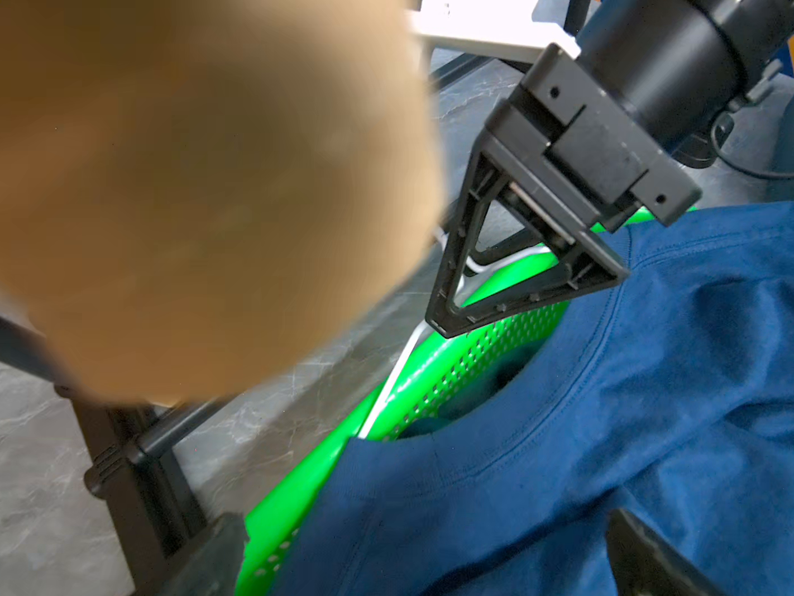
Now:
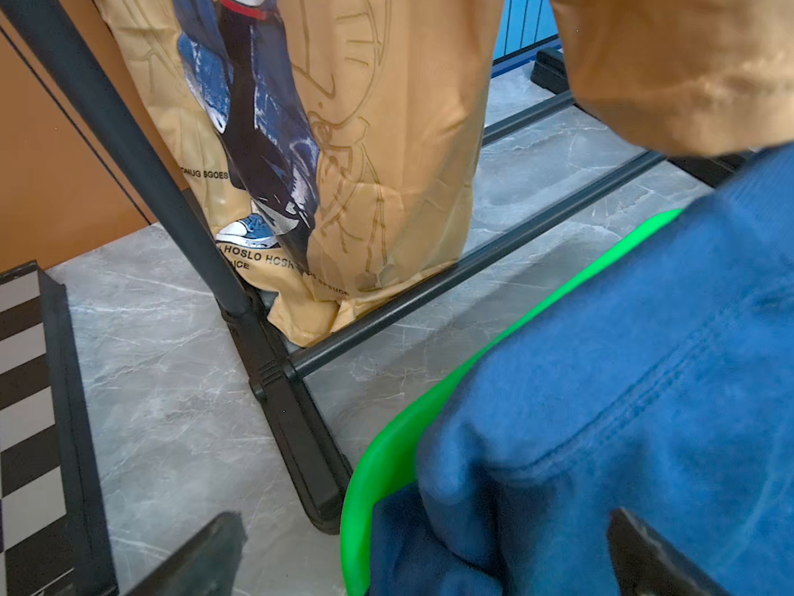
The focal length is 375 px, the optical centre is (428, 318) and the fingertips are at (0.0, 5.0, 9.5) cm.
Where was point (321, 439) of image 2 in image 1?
[176, 540]
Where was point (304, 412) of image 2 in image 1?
[157, 505]
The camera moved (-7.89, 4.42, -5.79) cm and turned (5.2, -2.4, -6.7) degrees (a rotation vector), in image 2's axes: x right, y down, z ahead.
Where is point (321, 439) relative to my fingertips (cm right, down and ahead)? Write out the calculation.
In image 1: (176, 540)
Lens distortion: small
Corrected for the turn = (176, 540) rotated by (-5.2, 2.4, 6.7) degrees = (158, 549)
Parallax in x = 158 - 321 = -163 px
Pixels from centre = 158 - 428 = -270 px
Depth = (focal length * move right - pixels from centre * move ahead) / parallax = (375 * (-7.89) - (-270) * (-5.79)) / (-163) = (-2958.75 - 1563.3) / (-163) = -4522.05 / (-163) = 27.7 cm
Right of the camera: about -7.9 cm
Down from the camera: about 8.4 cm
Offset = (right, down, depth) - fingertips = (-7.9, 8.4, 27.7) - (0.0, 5.0, 9.5) = (-7.9, 3.4, 18.2) cm
Between the fingers? no
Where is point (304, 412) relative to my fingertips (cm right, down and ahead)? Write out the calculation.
In image 1: (157, 505)
Lens distortion: small
Corrected for the turn = (157, 505) rotated by (-5.2, 2.4, 6.7) degrees = (146, 510)
Parallax in x = 146 - 304 = -158 px
Pixels from centre = 146 - 428 = -282 px
Depth = (focal length * move right - pixels from centre * move ahead) / parallax = (375 * (-7.89) - (-282) * (-5.79)) / (-158) = (-2958.75 - 1632.78) / (-158) = -4591.53 / (-158) = 29.1 cm
Right of the camera: about -9.6 cm
Down from the camera: about 6.8 cm
Offset = (right, down, depth) - fingertips = (-9.6, 6.8, 29.1) - (0.0, 5.0, 9.5) = (-9.6, 1.8, 19.6) cm
Between the fingers? no
